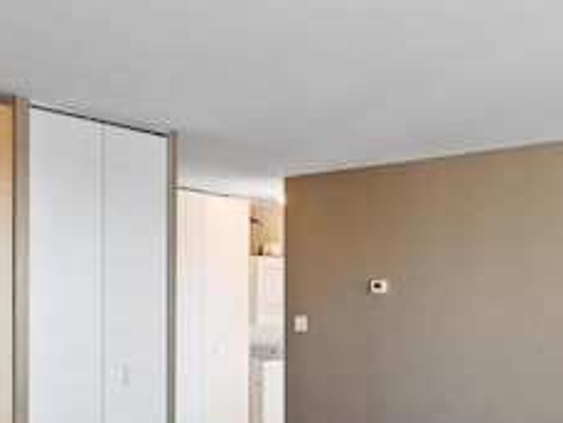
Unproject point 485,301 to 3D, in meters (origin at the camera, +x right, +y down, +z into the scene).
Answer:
(1.49, 0.65, 5.26)

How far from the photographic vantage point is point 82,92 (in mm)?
4202

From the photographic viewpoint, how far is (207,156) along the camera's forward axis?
19.0ft

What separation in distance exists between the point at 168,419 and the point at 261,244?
396cm

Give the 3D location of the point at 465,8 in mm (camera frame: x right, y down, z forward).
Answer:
(708, -758, 2882)

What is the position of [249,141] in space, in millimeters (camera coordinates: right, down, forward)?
(-197, -460, 5283)

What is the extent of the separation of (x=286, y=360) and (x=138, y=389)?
6.46 feet

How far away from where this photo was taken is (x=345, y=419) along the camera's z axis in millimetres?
5971

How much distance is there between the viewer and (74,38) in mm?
3375

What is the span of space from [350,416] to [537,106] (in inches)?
118

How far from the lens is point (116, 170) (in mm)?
4753

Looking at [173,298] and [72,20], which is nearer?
[72,20]

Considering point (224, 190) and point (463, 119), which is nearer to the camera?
point (463, 119)

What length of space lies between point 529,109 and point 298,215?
105 inches

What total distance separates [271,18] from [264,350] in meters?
5.65

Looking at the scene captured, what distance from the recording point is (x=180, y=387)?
7.02 metres

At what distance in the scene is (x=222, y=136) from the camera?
5.15 meters

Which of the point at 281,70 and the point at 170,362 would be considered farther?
the point at 170,362

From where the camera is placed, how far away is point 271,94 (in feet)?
13.5

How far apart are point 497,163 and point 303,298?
207 centimetres

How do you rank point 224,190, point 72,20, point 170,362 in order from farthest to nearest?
point 224,190 > point 170,362 > point 72,20

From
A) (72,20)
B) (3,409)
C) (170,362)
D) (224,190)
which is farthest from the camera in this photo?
(224,190)

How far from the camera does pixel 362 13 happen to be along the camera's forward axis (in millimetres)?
2963
